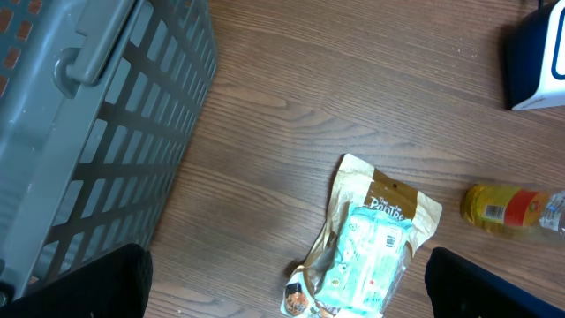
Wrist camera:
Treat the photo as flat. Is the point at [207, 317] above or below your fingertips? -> below
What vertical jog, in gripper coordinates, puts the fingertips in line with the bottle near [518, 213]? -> 116 millimeters down
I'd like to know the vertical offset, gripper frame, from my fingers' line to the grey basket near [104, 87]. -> 43 millimeters up
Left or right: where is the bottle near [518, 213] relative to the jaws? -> right
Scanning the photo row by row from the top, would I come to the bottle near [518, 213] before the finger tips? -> yes
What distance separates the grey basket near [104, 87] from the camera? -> 139 millimeters
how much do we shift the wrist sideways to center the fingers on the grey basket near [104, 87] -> 87 millimeters to the left
